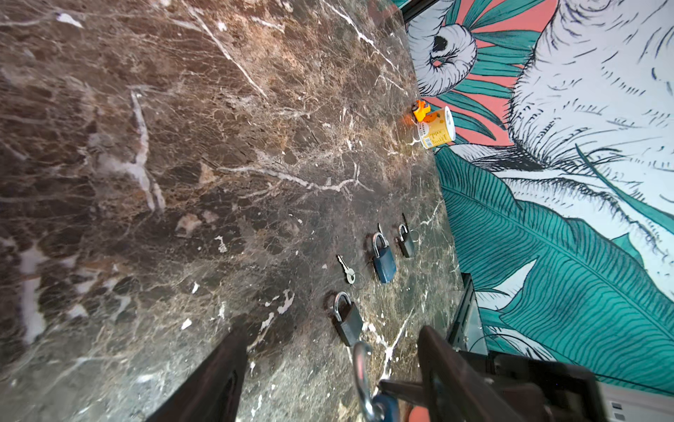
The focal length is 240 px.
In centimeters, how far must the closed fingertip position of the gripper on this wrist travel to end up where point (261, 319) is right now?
11.4

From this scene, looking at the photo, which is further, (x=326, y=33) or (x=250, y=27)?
(x=326, y=33)

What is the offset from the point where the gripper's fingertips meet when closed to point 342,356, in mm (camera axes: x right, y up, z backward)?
(14, -100, -156)

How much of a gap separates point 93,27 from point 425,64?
731mm

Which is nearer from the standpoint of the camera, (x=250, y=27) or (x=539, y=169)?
(x=250, y=27)

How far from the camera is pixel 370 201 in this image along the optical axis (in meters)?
0.344

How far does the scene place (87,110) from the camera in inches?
5.15

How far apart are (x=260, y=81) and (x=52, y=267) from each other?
0.190 meters

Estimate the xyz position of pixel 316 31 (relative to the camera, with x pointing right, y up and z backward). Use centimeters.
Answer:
(-1.8, 21.0, -30.9)

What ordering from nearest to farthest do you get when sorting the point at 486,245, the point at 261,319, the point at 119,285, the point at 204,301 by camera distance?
the point at 119,285 → the point at 204,301 → the point at 261,319 → the point at 486,245

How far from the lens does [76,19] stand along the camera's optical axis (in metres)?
0.133

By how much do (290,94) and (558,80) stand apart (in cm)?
62.5

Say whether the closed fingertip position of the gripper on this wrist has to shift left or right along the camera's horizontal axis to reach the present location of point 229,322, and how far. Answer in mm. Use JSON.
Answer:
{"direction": "left", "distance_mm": 71}

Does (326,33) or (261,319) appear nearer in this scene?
(261,319)

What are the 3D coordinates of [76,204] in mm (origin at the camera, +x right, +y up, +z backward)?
(-131, -1, -122)

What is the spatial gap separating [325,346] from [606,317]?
719 millimetres

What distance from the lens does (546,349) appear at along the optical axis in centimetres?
62.6

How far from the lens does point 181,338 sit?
14.7 centimetres

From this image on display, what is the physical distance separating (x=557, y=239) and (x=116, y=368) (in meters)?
0.796

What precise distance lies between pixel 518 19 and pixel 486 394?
76.1cm

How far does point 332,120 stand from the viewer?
0.305m

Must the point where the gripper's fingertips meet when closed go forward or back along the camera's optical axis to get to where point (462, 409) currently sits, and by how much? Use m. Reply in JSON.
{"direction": "back", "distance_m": 0.030}

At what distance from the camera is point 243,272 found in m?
0.183

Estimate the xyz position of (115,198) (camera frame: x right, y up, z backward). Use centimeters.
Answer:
(-12.1, 0.2, -13.4)

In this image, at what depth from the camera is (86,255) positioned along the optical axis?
0.399 feet

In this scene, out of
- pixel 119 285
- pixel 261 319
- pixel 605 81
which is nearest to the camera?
pixel 119 285

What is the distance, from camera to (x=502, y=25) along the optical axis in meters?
0.560
